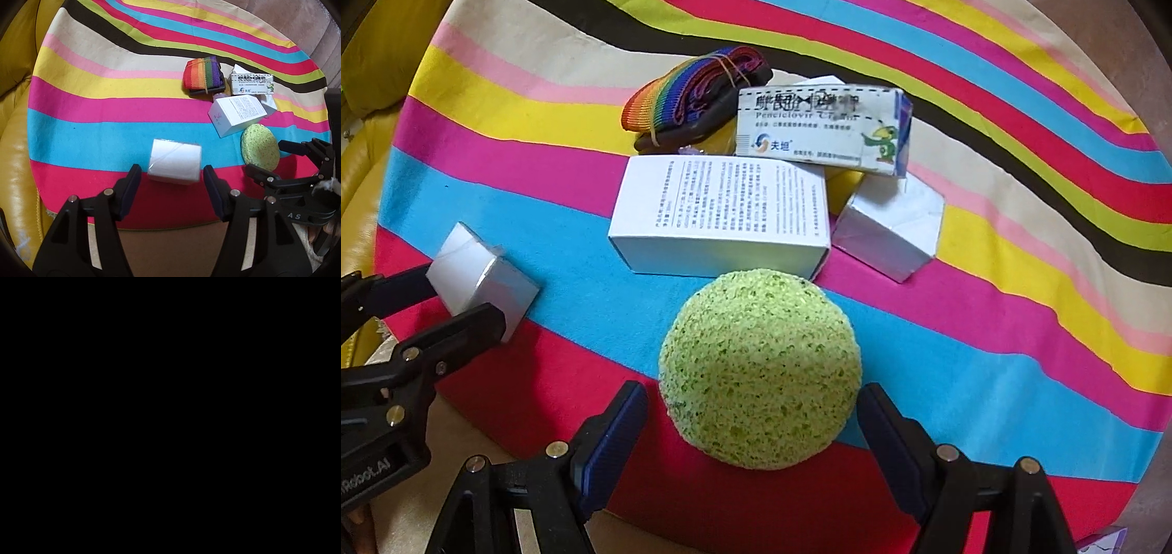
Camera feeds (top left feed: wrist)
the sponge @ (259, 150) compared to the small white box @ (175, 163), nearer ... the small white box
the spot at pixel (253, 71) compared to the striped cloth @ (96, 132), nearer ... the striped cloth @ (96, 132)
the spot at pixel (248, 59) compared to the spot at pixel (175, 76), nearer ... the spot at pixel (175, 76)
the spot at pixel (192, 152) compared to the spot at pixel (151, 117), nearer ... the spot at pixel (192, 152)
